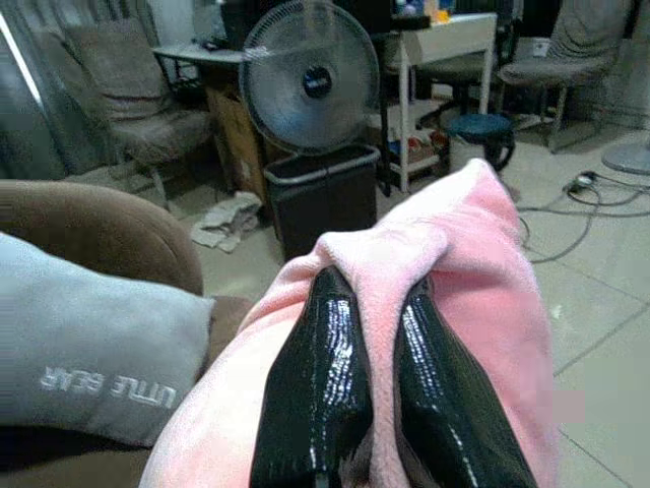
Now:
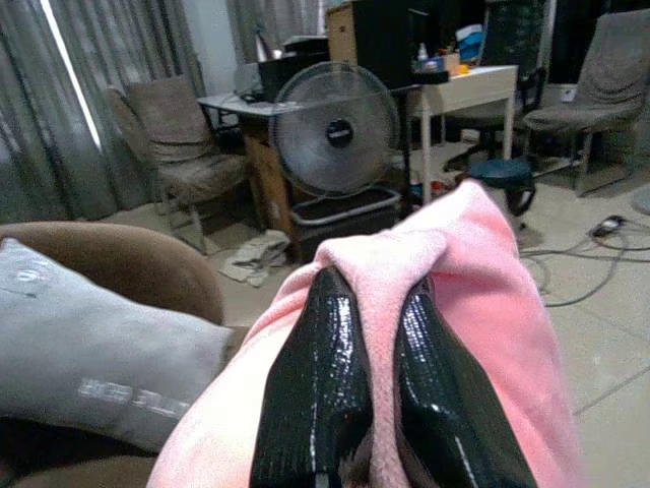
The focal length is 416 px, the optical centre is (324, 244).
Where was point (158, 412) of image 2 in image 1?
[141, 400]
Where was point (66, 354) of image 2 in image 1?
[20, 340]
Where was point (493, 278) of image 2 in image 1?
moved
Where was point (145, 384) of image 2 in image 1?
[122, 370]
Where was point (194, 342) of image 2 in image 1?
[175, 316]
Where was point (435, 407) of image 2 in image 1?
on the gripper
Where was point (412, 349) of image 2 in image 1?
on the gripper
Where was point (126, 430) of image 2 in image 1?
[102, 424]
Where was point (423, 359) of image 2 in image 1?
on the gripper
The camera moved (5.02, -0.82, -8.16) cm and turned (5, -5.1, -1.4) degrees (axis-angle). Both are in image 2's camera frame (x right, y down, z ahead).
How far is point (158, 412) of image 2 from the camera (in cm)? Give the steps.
Same point in image 1: (141, 400)
Lens distortion: small
Corrected for the turn = (141, 400) rotated by (-5, 5.1, 1.4) degrees = (174, 432)
Parallax in y = 432 − 412 = 20 px
Pixels from centre = 432 − 244 = 188 px
Depth = (focal length × move down − pixels from centre × move ahead) ÷ parallax = (416 × (-0.82) − 188 × (-8.16)) ÷ 20 = (-341.12 − (-1534.08)) ÷ 20 = 1192.96 ÷ 20 = 59.6 cm
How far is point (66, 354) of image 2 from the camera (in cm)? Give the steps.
Same point in image 1: (20, 340)
Lens distortion: small
Corrected for the turn = (20, 340) rotated by (-5, 5.1, 1.4) degrees = (65, 365)
Parallax in y = 365 − 354 = 11 px
Pixels from centre = 365 − 244 = 121 px
Depth = (focal length × move down − pixels from centre × move ahead) ÷ parallax = (416 × (-0.82) − 121 × (-8.16)) ÷ 11 = (-341.12 − (-987.36)) ÷ 11 = 646.24 ÷ 11 = 58.7 cm
